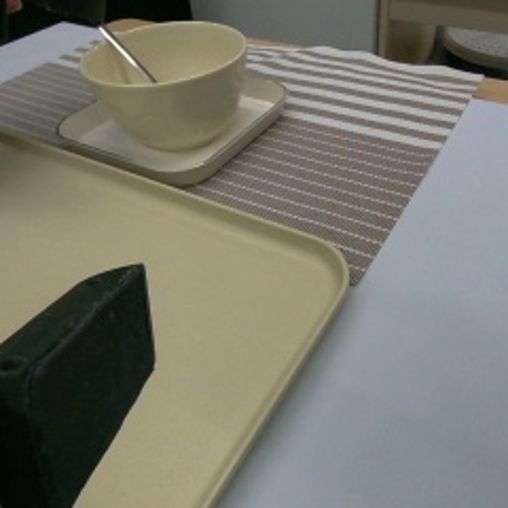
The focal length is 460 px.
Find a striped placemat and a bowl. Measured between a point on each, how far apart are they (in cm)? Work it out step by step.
Striped placemat: at (324, 176), depth ≈ 33.2 cm
Bowl: at (176, 111), depth ≈ 31.3 cm
Offset across the image ≈ 11.0 cm
Depth offset = 33.2 - 31.3 = 1.9 cm
Straight-line distance = √(offset across the image² + depth offset²) = √(11.0² + 1.9²) = 11.2 cm
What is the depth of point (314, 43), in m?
1.522
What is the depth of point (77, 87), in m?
0.456
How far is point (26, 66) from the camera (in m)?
0.499
